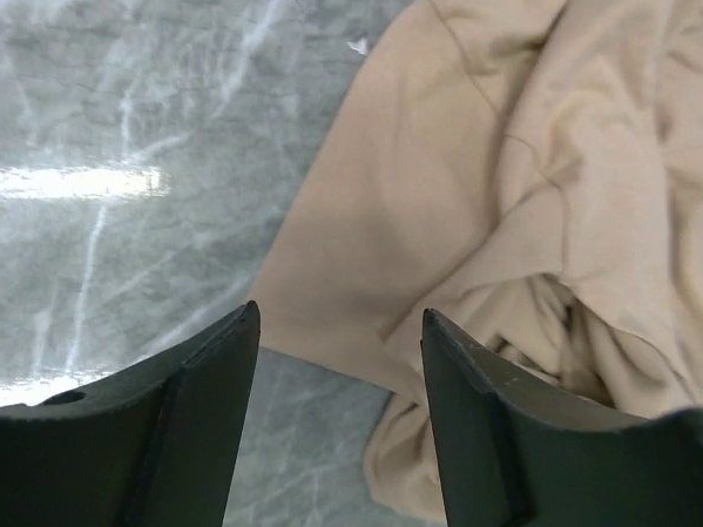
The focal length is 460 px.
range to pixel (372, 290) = 0.237 meters
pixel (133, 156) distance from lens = 0.197 meters
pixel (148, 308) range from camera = 0.204 meters
